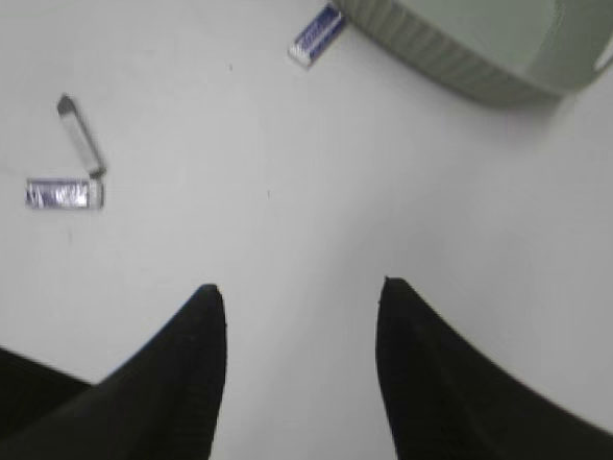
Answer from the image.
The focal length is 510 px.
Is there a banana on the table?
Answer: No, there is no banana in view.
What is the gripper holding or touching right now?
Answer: The gripper isn't holding anything; its fingers are open and empty.
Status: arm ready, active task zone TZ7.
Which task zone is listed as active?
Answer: The active task zone is TZ7.
The basket @ column 474, row 56 is how far from the camera?
Answer: Roughly 31.7 cm from the viewpoint.
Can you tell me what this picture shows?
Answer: A pale tabletop with a grey-green ribbed container at the top right, two small blue-and-white wrapped-looking bars, a small thin grey item, and two dark gripper fingers at the bottom.
